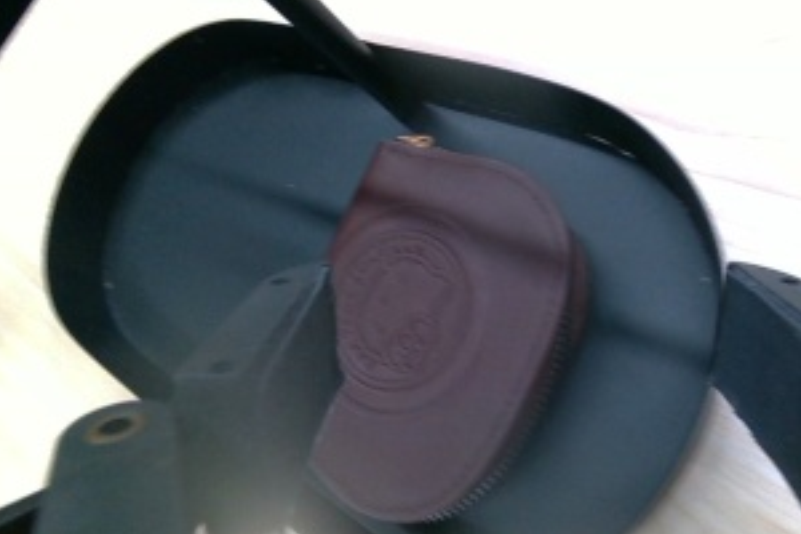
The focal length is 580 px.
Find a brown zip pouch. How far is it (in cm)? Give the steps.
Location: (444, 332)
Edges: (374, 515), (501, 164)
Span in pixels = sqrt((501 - 374)^2 + (515 - 164)^2) = 373 px
True span ≈ 10.5 cm
Depth = focal length * true span / span in pixels = 580 * 10.5 / 373 = 16.3 cm
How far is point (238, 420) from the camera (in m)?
0.068
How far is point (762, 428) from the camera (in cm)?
8.9
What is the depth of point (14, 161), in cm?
34.9
